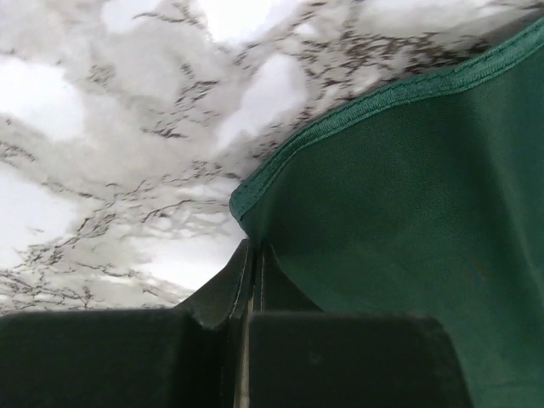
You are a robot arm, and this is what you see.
Q: the point at <265, 116> vs the point at <80, 223>, which is further away
A: The point at <80, 223>
Q: the depth at the point at <399, 19>?
A: Approximately 93 mm
Q: Looking at this photo, what's the depth of the point at <2, 105>?
A: Approximately 128 mm
Q: Guess how far the point at <529, 229> is from the lens.
A: Approximately 124 mm
Q: how far away is the point at <476, 216> from the camera in this shot
A: Approximately 125 mm
Q: Give the depth of the point at <59, 81> relative to the camera.
A: Approximately 119 mm
